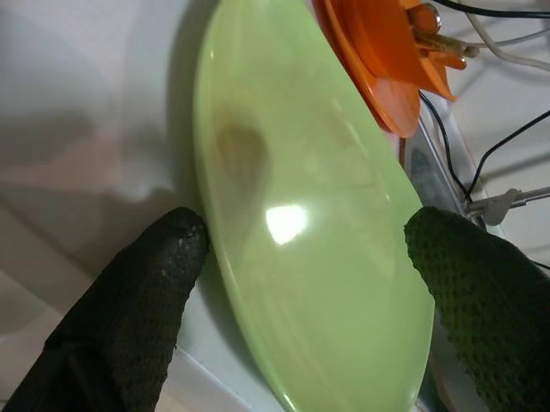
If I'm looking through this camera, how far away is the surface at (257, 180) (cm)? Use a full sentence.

Along the camera's viewing axis, the surface at (257, 180) is 13.7 centimeters out.

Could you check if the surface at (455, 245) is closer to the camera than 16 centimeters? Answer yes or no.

yes

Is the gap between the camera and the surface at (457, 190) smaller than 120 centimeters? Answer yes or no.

yes

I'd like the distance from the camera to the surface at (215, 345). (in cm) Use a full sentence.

The camera depth at the surface at (215, 345) is 10.5 centimeters.

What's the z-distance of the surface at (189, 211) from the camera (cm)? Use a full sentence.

The z-distance from the camera to the surface at (189, 211) is 9.2 centimeters.

